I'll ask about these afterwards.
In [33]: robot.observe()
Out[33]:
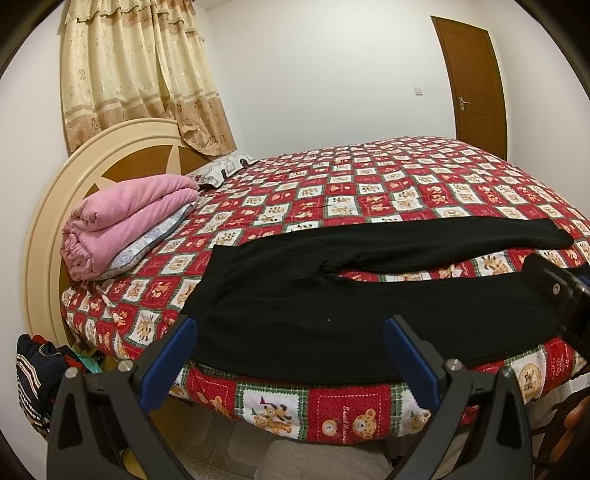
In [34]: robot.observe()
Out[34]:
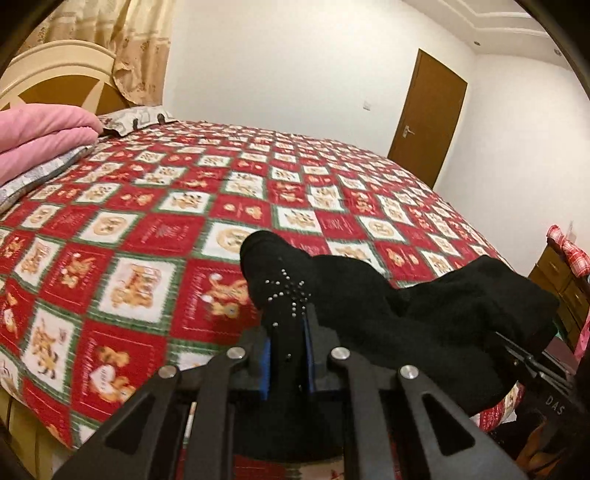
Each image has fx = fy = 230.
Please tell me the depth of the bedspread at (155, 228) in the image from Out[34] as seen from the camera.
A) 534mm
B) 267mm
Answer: B
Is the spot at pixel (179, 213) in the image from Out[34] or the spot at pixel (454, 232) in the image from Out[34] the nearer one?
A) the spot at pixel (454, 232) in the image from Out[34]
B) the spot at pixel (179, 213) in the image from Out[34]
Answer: B
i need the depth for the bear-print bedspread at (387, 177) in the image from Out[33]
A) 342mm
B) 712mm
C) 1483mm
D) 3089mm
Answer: B
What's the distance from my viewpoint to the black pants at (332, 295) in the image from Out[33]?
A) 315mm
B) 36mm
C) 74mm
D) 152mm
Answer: A
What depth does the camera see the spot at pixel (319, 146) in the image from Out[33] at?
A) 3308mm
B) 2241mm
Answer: B
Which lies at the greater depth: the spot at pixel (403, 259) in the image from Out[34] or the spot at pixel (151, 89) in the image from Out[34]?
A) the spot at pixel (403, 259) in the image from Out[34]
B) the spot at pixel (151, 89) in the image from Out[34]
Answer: B
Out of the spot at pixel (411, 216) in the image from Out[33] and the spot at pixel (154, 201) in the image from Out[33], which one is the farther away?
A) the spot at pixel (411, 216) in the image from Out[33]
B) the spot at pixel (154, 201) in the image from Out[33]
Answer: B
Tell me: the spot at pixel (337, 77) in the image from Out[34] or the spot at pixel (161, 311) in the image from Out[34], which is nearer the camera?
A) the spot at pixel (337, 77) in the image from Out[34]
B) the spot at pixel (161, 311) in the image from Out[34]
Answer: B
